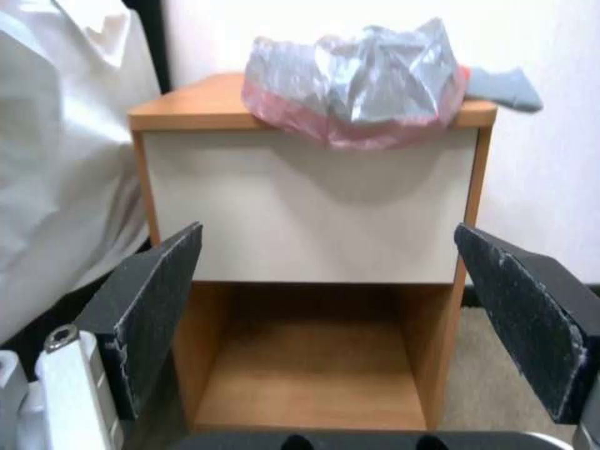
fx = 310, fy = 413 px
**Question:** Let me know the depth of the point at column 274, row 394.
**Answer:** 0.530 meters

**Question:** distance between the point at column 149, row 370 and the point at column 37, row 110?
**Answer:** 0.187 meters

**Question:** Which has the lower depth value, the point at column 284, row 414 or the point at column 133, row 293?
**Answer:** The point at column 133, row 293

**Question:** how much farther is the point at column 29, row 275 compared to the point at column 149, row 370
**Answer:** 0.179 meters

